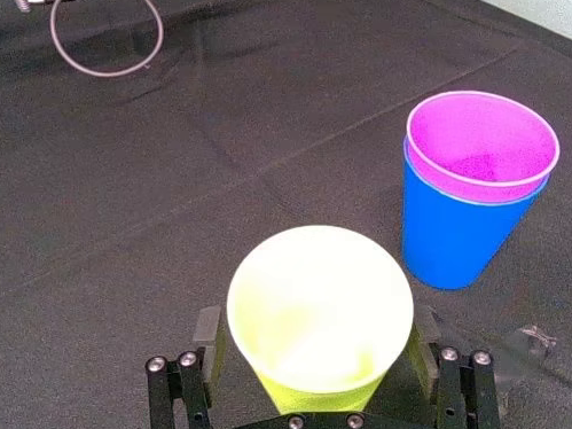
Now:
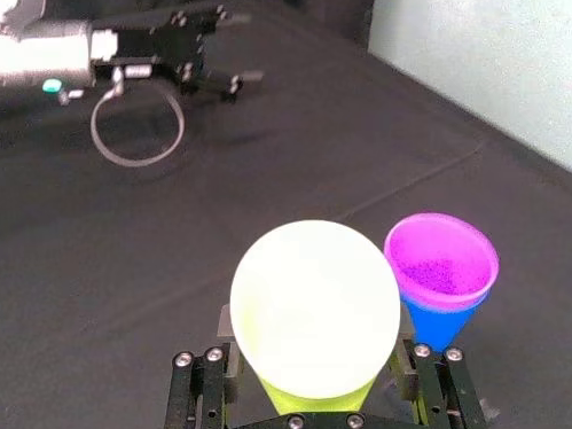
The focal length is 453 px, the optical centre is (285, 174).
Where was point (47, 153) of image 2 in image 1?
[16, 78]
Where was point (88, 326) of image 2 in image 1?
[52, 256]
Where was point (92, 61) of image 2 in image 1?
out of view
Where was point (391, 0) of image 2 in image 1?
out of view
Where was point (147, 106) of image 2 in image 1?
[128, 26]
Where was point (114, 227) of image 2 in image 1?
[87, 150]
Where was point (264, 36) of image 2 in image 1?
out of view
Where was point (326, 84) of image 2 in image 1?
out of view
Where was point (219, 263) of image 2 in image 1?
[208, 182]
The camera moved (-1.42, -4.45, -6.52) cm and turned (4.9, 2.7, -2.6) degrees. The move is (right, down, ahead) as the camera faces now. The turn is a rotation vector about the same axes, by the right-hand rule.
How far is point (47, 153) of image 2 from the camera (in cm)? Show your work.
Match in image 1: (16, 78)
Lens distortion: small
Corrected for the turn = (16, 78) rotated by (-4.9, -2.7, 2.6) degrees = (-5, 103)
Disparity in x = -5 - 47 = -52 px
Pixels from centre = -5 - 285 = -290 px
Depth = (focal length × move right - pixels from centre × move ahead) / disparity = (453 × (-1.42) - (-290) × (-6.52)) / (-52) = (-643.26 - 1890.8) / (-52) = -2534.06 / (-52) = 48.7 cm
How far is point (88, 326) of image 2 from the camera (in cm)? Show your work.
Match in image 1: (52, 256)
Lens distortion: small
Corrected for the turn = (52, 256) rotated by (-4.9, -2.7, 2.6) degrees = (15, 288)
Disparity in x = 15 - 88 = -73 px
Pixels from centre = 15 - 285 = -270 px
Depth = (focal length × move right - pixels from centre × move ahead) / disparity = (453 × (-1.42) - (-270) × (-6.52)) / (-73) = (-643.26 - 1760.4) / (-73) = -2403.66 / (-73) = 32.9 cm
